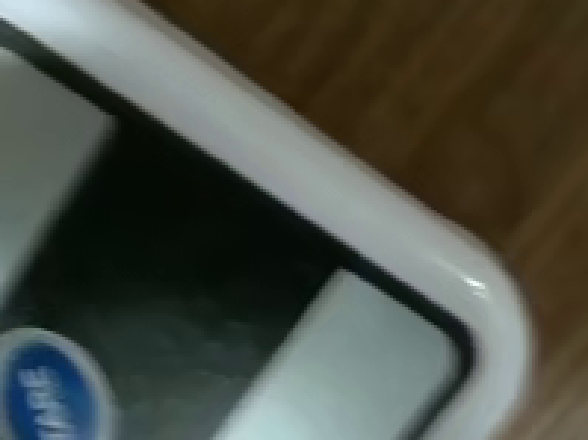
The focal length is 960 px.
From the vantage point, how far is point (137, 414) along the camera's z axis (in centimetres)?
9.4

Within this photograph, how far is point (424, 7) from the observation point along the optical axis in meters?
0.099

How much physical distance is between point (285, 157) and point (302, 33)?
21 mm

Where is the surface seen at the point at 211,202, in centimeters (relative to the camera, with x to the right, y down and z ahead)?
(-0.7, -0.1, 8.7)

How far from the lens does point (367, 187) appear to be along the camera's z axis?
8.7cm

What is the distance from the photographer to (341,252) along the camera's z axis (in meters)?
0.088

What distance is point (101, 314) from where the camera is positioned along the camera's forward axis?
0.091 m

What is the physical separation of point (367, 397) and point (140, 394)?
0.021 metres

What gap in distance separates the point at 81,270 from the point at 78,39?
0.020m

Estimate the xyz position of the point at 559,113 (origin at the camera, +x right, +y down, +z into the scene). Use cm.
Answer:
(2.8, -1.1, 10.0)

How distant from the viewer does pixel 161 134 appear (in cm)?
8.6

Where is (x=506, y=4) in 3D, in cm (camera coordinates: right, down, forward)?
(2.2, -2.2, 9.8)

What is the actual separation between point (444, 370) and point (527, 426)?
22 mm

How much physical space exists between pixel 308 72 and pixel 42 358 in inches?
1.53

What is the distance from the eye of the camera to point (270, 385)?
0.092 m

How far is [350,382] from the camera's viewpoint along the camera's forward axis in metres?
0.092

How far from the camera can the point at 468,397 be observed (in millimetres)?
92

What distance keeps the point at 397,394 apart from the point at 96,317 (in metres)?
0.029
